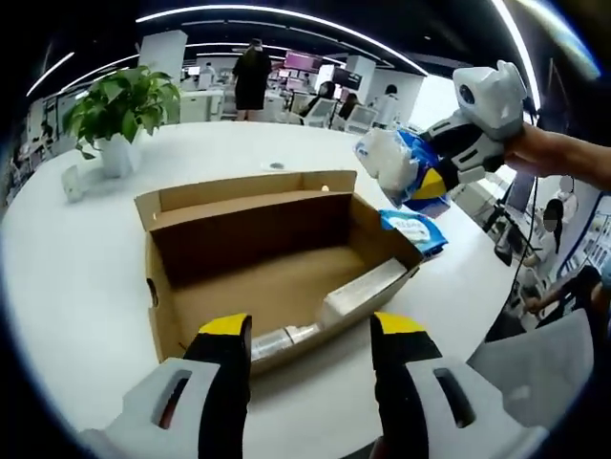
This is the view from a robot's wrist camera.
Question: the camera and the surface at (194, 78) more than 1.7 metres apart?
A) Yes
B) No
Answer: A)

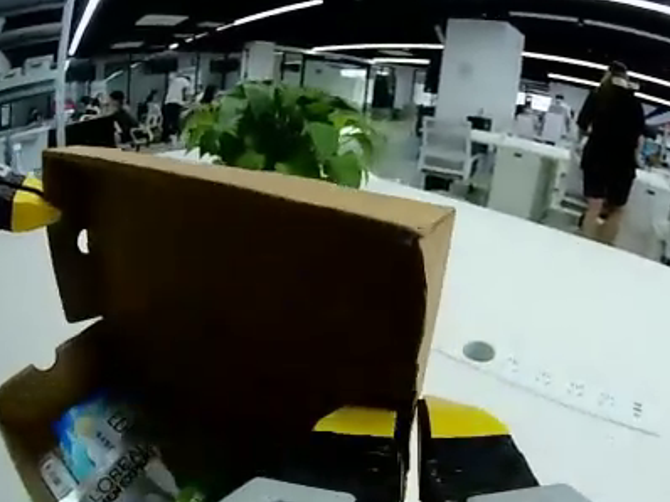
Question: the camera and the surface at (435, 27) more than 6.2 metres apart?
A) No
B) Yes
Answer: A)

